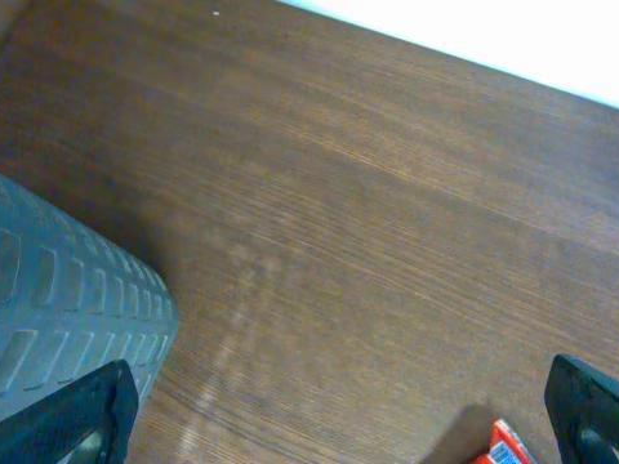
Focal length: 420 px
the point at 89,401 depth - 3.4 inches
the point at 266,178 depth - 16.5 inches
the point at 426,142 depth - 16.1 inches
the point at 87,380 depth - 3.4 inches
the point at 27,173 depth - 17.8 inches
